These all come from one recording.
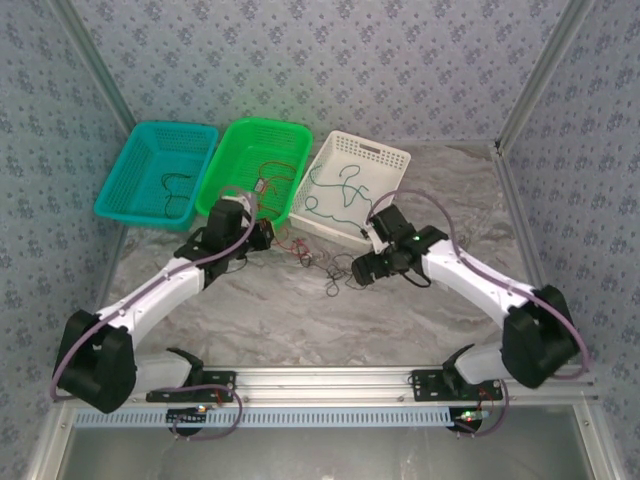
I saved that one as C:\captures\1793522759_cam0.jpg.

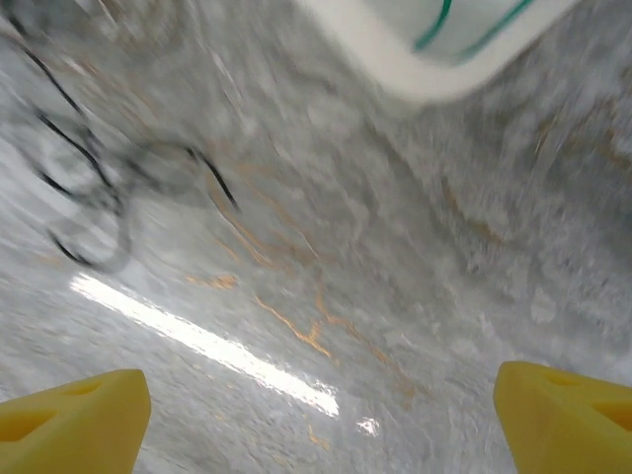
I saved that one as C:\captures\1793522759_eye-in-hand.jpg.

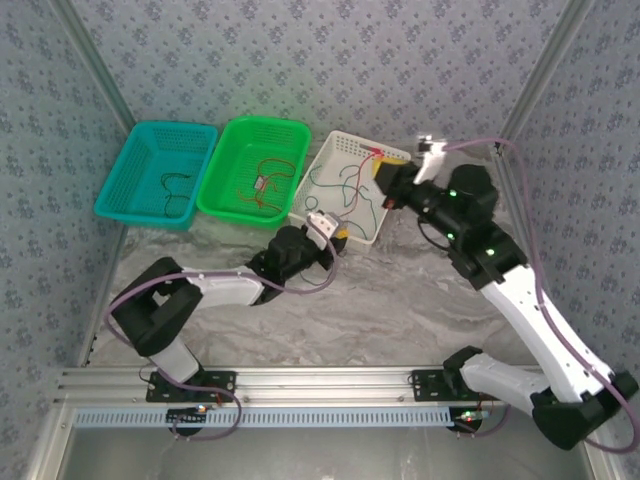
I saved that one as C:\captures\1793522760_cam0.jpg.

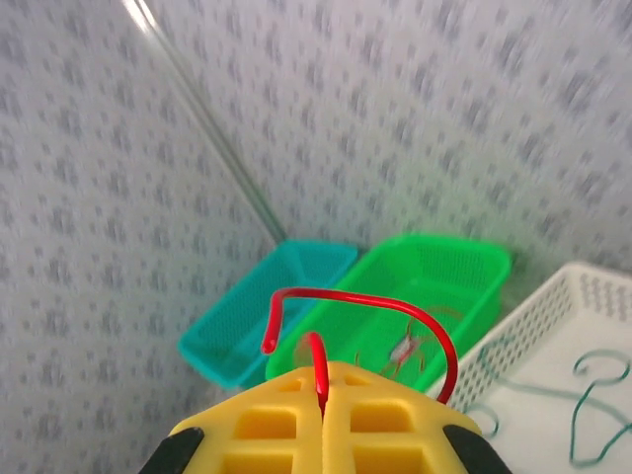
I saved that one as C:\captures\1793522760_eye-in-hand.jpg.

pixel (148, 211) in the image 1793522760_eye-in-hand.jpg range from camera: 0.76 m
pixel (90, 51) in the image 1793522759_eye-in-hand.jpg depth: 0.17 m
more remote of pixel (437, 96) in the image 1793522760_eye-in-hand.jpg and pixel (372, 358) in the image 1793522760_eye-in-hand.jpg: Pixel (372, 358) in the image 1793522760_eye-in-hand.jpg
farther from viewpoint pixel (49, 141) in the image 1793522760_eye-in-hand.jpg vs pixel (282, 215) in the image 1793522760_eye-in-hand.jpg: Pixel (282, 215) in the image 1793522760_eye-in-hand.jpg
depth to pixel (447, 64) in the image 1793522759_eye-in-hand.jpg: 0.16 m
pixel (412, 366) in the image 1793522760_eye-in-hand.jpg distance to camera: 0.59 m
